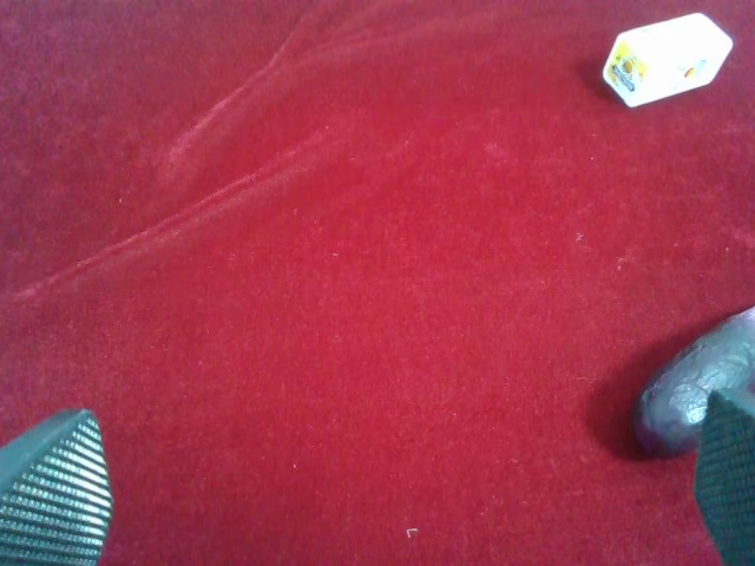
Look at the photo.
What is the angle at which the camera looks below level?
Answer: 55 degrees
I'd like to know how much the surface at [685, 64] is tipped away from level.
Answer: 87 degrees
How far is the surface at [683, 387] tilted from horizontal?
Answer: 24 degrees
